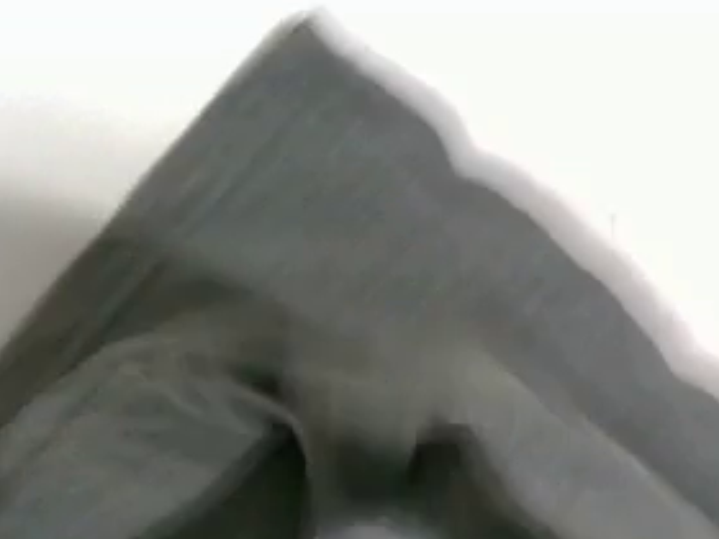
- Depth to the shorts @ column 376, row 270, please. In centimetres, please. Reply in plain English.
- It's about 31.7 cm away.
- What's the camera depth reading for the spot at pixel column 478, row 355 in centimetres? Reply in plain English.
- About 33.6 cm.
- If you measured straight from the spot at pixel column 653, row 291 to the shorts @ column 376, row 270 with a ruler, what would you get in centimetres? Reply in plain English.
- ~11.6 cm
